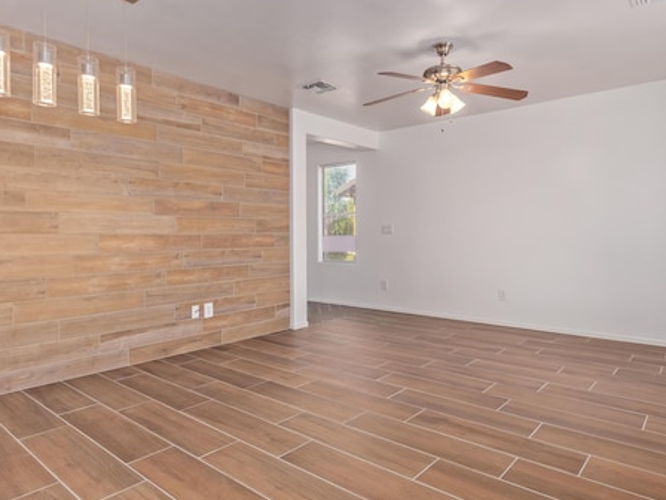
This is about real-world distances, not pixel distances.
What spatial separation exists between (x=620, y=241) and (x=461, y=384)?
2514 mm

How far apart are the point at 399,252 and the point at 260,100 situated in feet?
8.82

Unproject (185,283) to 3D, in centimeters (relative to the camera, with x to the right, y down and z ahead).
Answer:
(-131, 29, 419)

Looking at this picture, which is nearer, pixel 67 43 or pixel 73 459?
pixel 73 459

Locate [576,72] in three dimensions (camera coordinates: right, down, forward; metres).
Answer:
(2.11, -1.54, 3.98)

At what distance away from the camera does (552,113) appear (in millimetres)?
4903

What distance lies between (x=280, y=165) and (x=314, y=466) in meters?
3.46

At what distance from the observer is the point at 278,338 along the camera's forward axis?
15.5 feet

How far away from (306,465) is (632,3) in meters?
3.17

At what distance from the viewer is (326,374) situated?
3532 mm

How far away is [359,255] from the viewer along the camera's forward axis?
6.69 m

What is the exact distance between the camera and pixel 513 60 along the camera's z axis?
3.68m

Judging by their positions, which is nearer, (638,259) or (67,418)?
(67,418)

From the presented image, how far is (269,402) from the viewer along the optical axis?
9.72ft

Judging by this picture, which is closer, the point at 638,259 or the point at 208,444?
the point at 208,444

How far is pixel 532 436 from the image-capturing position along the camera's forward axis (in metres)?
2.46

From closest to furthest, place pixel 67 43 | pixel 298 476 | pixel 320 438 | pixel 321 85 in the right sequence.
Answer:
pixel 298 476
pixel 320 438
pixel 67 43
pixel 321 85

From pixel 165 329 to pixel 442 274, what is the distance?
3.34 m

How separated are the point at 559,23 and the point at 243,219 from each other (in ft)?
10.3

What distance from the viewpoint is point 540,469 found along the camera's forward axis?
6.96ft

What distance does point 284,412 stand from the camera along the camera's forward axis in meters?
2.80

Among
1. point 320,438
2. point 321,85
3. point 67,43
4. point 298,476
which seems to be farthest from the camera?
point 321,85

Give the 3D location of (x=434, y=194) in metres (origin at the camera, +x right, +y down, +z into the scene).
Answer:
(1.29, -0.71, 5.88)
